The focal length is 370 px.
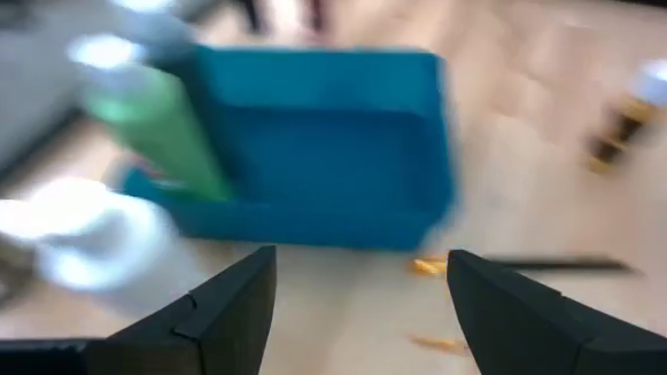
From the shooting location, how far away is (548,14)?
502 mm

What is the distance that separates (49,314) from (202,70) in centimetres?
22.7

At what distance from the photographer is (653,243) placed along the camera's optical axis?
30.1 cm

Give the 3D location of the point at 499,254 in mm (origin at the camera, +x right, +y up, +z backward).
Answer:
(136, -54, -302)

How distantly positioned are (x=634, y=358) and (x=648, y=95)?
0.319 metres

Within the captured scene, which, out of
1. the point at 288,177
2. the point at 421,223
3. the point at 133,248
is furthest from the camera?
the point at 288,177

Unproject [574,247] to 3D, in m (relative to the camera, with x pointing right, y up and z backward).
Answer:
(0.197, -0.049, -0.303)

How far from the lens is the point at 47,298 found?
0.294 m

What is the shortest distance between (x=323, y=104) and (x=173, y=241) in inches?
10.11

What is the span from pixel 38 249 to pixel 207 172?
0.168 metres

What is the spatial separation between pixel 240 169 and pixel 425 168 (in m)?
0.179

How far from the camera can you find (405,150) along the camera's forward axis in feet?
1.221

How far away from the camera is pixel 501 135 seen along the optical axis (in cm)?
37.9

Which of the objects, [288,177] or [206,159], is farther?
[288,177]

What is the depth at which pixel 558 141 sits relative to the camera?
37.0cm

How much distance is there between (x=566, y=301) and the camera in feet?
0.238

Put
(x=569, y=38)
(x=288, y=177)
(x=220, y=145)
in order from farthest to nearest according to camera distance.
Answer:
(x=569, y=38) > (x=288, y=177) > (x=220, y=145)

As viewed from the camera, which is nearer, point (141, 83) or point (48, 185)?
point (141, 83)

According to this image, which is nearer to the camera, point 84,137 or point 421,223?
point 421,223

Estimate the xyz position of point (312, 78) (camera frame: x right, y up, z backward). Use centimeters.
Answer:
(-2.1, 11.1, -38.3)

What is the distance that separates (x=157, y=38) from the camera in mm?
247

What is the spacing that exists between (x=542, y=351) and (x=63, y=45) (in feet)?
2.283

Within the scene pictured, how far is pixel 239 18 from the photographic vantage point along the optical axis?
1.731ft
